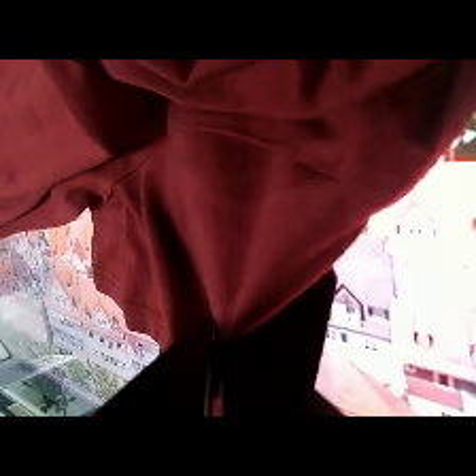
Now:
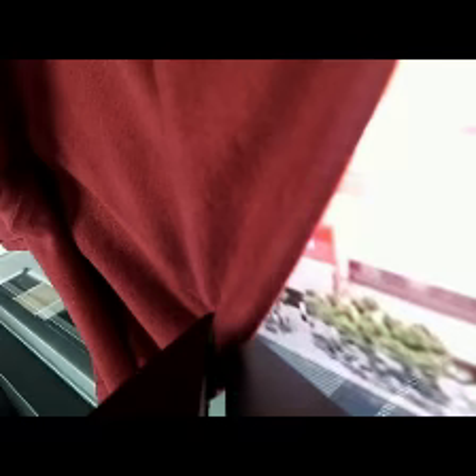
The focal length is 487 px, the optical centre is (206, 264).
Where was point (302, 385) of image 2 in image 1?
on the gripper
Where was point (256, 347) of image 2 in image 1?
on the gripper
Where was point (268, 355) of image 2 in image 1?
on the gripper
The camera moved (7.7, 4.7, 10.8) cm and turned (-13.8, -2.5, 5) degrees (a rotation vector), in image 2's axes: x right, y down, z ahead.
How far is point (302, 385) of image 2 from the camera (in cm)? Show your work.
Match in image 1: it moves with the camera, so can't triangulate
Depth ≈ 10.8 cm
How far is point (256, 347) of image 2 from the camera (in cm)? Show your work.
Match in image 1: it moves with the camera, so can't triangulate
Depth ≈ 13.1 cm
